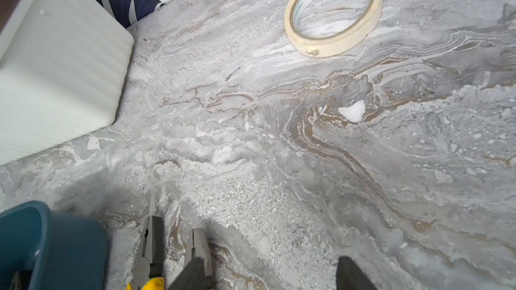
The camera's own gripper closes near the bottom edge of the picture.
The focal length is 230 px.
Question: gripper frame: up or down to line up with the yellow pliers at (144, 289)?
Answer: down

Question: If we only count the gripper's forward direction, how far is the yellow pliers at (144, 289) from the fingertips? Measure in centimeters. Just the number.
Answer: 5.7

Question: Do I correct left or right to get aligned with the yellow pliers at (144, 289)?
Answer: left

